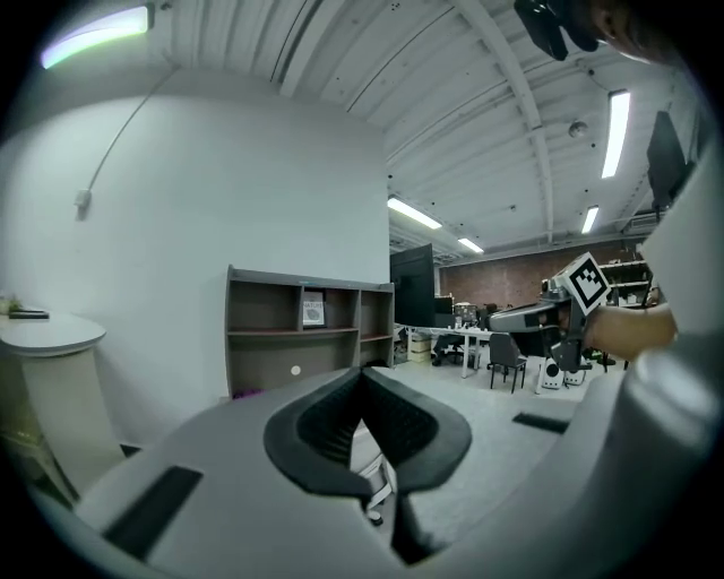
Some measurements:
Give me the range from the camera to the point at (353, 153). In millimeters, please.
The depth is 1166 mm.
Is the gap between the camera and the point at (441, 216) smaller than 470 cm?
yes
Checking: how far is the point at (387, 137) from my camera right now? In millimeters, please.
Roughly 1552 mm.
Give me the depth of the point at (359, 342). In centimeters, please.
Maybe 90.5 cm.
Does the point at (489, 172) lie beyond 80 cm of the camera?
yes
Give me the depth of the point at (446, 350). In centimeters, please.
Roughly 332.9 cm from the viewpoint.
